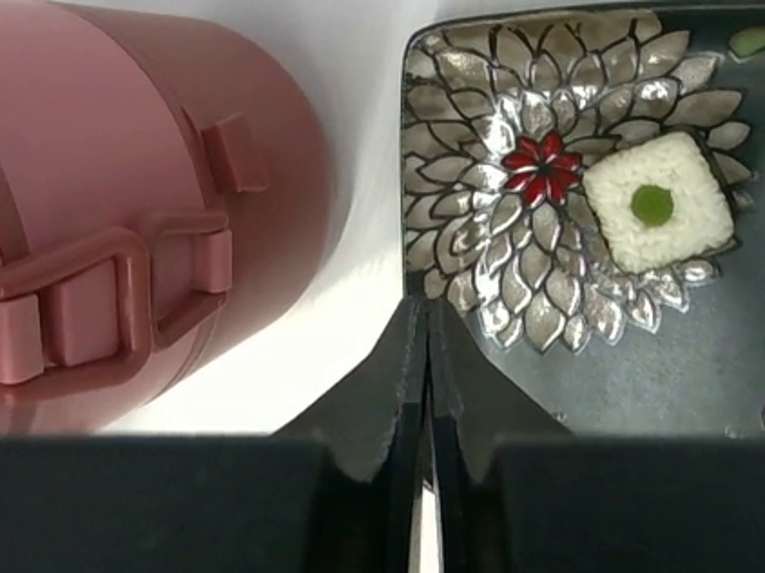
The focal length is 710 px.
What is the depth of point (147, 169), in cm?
19.0
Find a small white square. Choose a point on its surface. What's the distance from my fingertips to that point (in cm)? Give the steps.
Where the fingertips would meet: pixel (426, 316), depth ≈ 14.9 cm
Small white square: pixel (668, 169), depth ≈ 22.9 cm
Forward = object depth - fingertip depth = 22.9 - 14.9 = 8.0 cm
Right of the fingertips ≈ 7.7 cm
Down from the fingertips ≈ -3.7 cm
Straight-line distance = √(forward² + right² + down²) = √(8.0² + 7.7² + (-3.7)²) = 11.7 cm
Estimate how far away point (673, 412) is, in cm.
26.6
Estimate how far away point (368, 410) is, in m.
0.09
